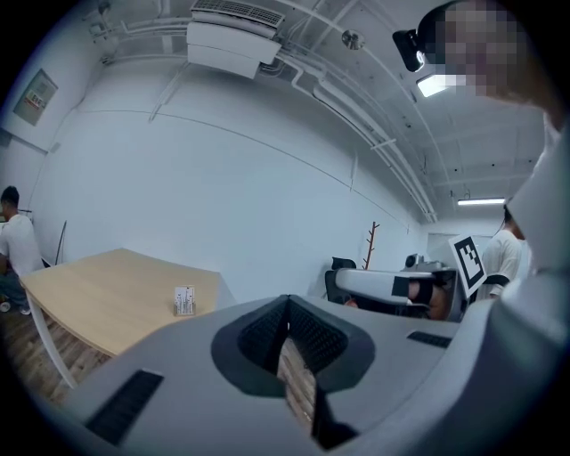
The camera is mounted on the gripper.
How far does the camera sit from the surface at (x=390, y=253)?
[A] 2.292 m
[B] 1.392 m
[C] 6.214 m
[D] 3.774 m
A

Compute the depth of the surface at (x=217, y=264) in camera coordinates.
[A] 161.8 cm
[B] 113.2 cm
B

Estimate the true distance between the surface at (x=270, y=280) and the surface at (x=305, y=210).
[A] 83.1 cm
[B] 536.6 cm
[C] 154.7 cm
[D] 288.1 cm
A

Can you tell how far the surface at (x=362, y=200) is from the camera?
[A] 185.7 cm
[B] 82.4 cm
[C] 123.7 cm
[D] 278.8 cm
A

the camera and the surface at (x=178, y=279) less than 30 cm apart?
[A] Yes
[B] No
B

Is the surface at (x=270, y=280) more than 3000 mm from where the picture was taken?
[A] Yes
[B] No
B

